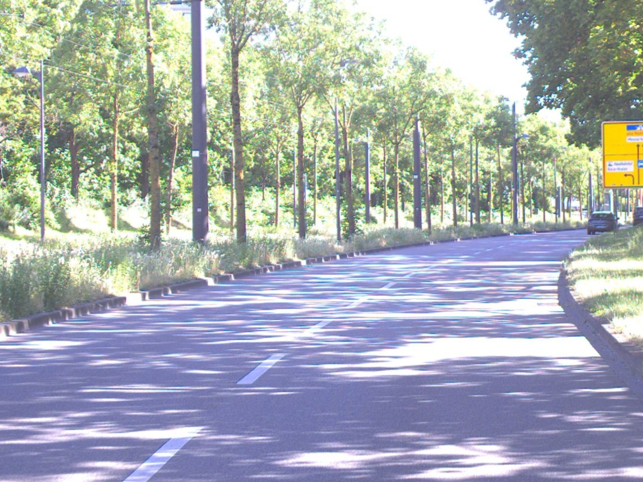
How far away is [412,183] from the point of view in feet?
257

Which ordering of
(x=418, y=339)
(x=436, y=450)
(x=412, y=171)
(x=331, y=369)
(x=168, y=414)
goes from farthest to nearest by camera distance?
1. (x=412, y=171)
2. (x=418, y=339)
3. (x=331, y=369)
4. (x=168, y=414)
5. (x=436, y=450)

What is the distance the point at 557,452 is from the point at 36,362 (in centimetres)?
753

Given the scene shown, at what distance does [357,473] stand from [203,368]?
21.9 ft

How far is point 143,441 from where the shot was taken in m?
12.0

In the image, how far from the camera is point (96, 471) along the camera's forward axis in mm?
10679

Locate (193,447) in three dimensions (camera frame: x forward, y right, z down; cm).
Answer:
(1163, -78, 125)

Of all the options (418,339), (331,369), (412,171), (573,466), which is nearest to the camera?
(573,466)

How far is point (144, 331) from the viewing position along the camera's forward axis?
21.9 meters

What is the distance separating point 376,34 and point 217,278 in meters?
21.3

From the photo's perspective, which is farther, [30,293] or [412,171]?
[412,171]

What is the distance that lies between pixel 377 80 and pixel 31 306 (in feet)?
139

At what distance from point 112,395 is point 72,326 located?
8041 mm

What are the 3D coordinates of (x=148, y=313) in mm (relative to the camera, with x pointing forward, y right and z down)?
(25567, -2302, 963)

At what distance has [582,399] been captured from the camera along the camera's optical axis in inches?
570

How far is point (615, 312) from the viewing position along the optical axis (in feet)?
75.4

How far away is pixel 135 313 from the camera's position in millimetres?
25407

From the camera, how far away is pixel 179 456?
1132cm

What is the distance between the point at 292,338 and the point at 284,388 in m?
5.68

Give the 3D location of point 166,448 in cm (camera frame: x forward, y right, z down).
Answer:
(1163, -94, 125)

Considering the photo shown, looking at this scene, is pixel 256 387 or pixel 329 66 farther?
pixel 329 66

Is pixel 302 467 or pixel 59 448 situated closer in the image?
pixel 302 467

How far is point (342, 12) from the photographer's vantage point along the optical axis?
181 ft
